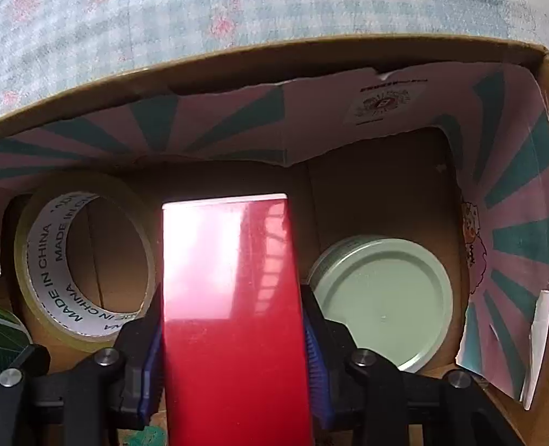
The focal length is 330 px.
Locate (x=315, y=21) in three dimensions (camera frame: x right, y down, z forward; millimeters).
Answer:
(27, -117, 169)

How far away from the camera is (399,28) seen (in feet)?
0.546

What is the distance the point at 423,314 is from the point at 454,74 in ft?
0.328

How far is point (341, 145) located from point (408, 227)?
0.059m

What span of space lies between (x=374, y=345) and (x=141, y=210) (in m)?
0.121

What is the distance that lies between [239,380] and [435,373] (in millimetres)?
136

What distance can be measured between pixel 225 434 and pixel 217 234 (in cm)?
6.0

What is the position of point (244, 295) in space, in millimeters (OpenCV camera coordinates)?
(-8, 21, 92)

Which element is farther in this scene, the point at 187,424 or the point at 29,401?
the point at 187,424

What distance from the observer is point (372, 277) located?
0.136 metres

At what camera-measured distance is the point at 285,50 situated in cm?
7.7

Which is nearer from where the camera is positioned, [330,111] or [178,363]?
[178,363]

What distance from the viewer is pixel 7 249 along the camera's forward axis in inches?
6.96

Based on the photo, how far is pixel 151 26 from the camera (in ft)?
0.566

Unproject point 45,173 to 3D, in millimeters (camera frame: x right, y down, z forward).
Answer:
(-113, -24, 135)

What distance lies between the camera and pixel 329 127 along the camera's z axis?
0.128m

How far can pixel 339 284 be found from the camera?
0.448 feet

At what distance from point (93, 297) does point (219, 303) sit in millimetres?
133

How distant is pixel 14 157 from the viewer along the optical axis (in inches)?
4.22

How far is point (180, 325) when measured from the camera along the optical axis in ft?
0.290

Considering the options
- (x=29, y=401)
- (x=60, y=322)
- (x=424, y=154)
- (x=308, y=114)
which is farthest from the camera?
(x=424, y=154)

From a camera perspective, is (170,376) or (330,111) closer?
(170,376)

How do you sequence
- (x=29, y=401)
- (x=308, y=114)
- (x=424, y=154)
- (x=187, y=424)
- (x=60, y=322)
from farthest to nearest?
1. (x=424, y=154)
2. (x=60, y=322)
3. (x=308, y=114)
4. (x=187, y=424)
5. (x=29, y=401)
